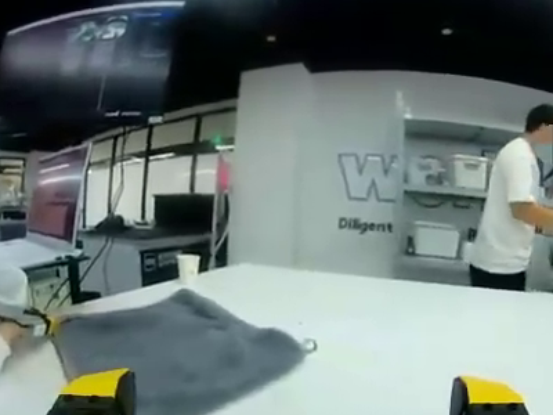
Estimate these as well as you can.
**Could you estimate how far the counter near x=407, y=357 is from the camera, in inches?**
16.4 inches

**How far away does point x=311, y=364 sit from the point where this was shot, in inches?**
15.9 inches

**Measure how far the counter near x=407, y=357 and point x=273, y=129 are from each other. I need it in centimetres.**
284.8 centimetres

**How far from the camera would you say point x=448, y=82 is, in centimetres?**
249.7 centimetres

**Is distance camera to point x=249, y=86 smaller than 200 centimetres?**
No

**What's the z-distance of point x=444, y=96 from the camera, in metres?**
2.515 metres

